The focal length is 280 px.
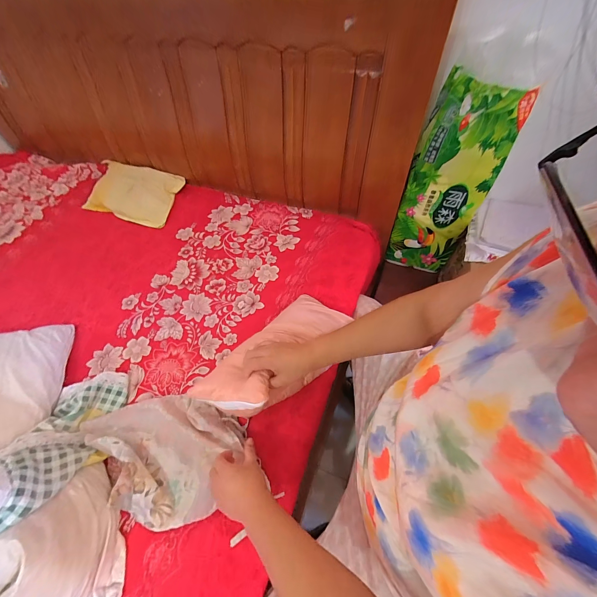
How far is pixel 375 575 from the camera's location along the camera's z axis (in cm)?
41.6

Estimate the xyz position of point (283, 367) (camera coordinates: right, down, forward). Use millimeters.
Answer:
(-27, 124, 496)

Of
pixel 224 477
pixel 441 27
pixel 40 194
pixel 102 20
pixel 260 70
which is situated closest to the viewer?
pixel 224 477

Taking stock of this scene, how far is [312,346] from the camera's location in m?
0.498

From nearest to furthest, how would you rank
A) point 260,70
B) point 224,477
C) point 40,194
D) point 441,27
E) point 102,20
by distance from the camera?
1. point 224,477
2. point 441,27
3. point 260,70
4. point 102,20
5. point 40,194

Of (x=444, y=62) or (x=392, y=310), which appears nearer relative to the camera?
(x=392, y=310)

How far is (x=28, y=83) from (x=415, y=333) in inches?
62.11

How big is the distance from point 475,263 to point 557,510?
65.5 centimetres

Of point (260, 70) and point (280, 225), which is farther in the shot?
point (280, 225)

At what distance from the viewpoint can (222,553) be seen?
0.492m

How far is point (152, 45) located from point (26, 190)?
857 mm

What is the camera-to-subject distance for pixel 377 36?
21.43 inches

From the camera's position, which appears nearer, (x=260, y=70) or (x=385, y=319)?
(x=385, y=319)

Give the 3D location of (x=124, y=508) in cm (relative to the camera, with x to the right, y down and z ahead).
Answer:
(-33.7, 40.8, 53.7)

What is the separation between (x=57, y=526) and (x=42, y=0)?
1339mm

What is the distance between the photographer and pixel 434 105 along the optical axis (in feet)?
2.147

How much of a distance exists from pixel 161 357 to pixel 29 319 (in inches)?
16.99

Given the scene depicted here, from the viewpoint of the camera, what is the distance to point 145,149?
103.6cm

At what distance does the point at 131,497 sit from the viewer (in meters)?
0.544

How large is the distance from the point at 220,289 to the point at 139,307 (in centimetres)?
23.8

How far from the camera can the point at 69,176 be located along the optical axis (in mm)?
1169

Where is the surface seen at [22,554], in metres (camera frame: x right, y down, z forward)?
(-0.404, 0.375, 0.405)

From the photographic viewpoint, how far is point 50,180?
45.19 inches
